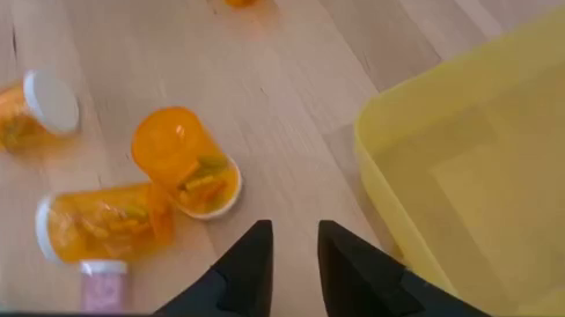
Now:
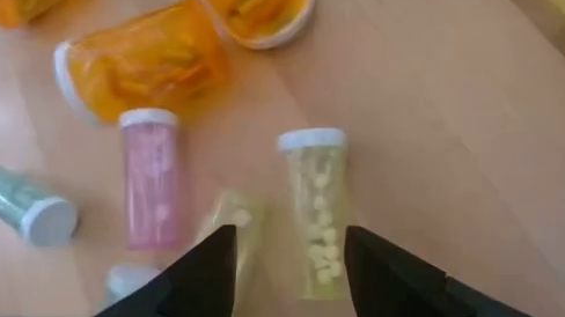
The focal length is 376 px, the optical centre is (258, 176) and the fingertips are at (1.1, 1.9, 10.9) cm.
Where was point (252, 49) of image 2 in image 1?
[193, 218]
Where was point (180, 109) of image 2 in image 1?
[130, 257]
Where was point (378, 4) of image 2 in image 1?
[285, 201]
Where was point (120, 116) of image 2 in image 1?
[81, 262]
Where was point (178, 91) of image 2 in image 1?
[131, 244]
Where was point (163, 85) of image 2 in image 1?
[120, 240]
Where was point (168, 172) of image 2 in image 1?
[114, 307]
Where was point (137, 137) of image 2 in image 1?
[93, 280]
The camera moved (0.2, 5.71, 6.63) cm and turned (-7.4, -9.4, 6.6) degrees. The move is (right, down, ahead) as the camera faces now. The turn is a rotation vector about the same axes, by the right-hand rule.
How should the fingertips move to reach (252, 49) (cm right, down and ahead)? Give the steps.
Same point in image 1: (193, 218)
Lens distortion: small
Without the rotation = (193, 218) rotated by (7.4, 9.4, -6.6) degrees = (258, 173)
Parallax in y = 173 − 49 = 124 px
Pixels from centre = 173 − 176 = -3 px
Depth = (focal length × move down − pixels from centre × move ahead) ÷ parallax = (376 × 5.71 − (-3) × 6.63) ÷ 124 = (2146.96 − (-19.89)) ÷ 124 = 2166.85 ÷ 124 = 17.5 cm
Right of the camera = (x − centre x) × depth ÷ focal length = (252 − 258) × 17.5 ÷ 376 = -0.3 cm
Down from the camera = (y − centre y) × depth ÷ focal length = (49 − 176) × 17.5 ÷ 376 = -5.9 cm
From the fingertips = (right, down, depth) − fingertips = (-0.3, -5.9, 17.5) − (1.1, 1.9, 10.9) = (-1.4, -7.8, 6.6) cm
Between the fingers? no
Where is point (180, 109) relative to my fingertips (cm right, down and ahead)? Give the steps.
Same point in image 1: (130, 257)
Lens distortion: small
Without the rotation = (130, 257) rotated by (7.4, 9.4, -6.6) degrees = (204, 215)
Parallax in y = 215 − 109 = 106 px
Pixels from centre = 215 − 176 = 39 px
Depth = (focal length × move down − pixels from centre × move ahead) ÷ parallax = (376 × 5.71 − 39 × 6.63) ÷ 106 = (2146.96 − 258.57) ÷ 106 = 1888.39 ÷ 106 = 17.8 cm
Right of the camera = (x − centre x) × depth ÷ focal length = (180 − 258) × 17.8 ÷ 376 = -3.7 cm
Down from the camera = (y − centre y) × depth ÷ focal length = (109 − 176) × 17.8 ÷ 376 = -3.2 cm
From the fingertips = (right, down, depth) − fingertips = (-3.7, -3.2, 17.8) − (1.1, 1.9, 10.9) = (-4.8, -5.1, 6.9) cm
Between the fingers? no
